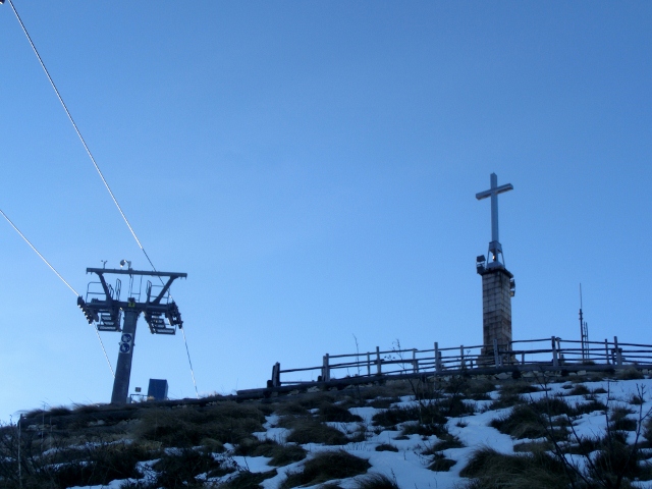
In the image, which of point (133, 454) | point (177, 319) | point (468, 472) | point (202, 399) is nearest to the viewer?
point (468, 472)

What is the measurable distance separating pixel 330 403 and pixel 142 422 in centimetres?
423

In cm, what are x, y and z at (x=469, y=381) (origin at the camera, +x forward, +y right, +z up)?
(2148, 368, -352)

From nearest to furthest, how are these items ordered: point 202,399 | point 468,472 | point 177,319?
point 468,472
point 202,399
point 177,319

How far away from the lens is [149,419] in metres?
16.9

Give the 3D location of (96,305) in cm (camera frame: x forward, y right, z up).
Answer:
(3278, -900, -238)

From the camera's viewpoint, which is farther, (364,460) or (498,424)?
(498,424)

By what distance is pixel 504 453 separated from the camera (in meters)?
12.1

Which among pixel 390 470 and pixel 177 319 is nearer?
pixel 390 470

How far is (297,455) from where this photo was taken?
13469 mm

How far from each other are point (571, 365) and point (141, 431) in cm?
1313

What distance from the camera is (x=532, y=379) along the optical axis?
71.1ft

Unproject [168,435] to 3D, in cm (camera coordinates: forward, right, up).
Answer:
(1603, -302, -366)

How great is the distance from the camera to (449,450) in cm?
1311

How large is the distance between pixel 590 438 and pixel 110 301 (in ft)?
78.4

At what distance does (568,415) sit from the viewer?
1504 cm

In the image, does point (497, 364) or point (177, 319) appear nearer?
point (497, 364)

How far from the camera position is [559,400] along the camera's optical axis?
643 inches

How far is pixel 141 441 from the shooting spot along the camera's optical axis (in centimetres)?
1562

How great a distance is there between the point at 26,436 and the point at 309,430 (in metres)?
5.25

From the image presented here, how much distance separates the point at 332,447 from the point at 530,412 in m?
3.61

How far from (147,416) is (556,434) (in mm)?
8450

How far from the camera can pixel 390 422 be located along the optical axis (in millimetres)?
16156
